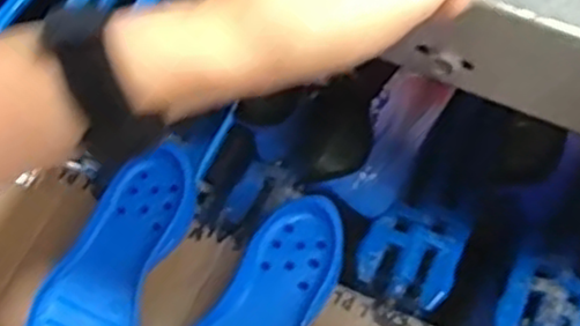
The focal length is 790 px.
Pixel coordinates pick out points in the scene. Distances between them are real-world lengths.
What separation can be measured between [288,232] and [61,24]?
1.509 feet

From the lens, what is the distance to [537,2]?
406 millimetres

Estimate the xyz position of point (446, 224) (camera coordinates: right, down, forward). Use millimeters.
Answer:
(156, 63, 806)

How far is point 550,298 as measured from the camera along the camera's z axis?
76.7cm

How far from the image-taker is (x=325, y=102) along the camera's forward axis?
0.792 m

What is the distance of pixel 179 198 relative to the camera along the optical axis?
0.730 meters

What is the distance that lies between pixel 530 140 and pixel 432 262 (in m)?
0.149

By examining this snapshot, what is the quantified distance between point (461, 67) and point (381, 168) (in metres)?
0.324

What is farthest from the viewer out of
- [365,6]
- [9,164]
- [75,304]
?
[75,304]

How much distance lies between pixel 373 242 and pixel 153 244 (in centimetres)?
22.3

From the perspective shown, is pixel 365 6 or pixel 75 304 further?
pixel 75 304

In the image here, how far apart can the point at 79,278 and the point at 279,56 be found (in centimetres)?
47.4

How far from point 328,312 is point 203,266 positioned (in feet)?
0.410

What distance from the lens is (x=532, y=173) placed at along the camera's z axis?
0.765m

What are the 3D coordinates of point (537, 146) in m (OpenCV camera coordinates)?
(0.230, -0.015, 0.760)

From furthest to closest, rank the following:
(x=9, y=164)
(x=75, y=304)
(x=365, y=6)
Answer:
(x=75, y=304)
(x=9, y=164)
(x=365, y=6)

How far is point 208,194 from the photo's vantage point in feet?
3.371

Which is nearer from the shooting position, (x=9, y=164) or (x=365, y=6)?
(x=365, y=6)

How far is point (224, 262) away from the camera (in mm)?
730

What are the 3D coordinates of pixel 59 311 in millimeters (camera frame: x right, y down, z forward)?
(-205, 132, 678)

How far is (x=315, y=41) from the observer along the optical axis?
0.275 metres

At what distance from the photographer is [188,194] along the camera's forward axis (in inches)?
28.48
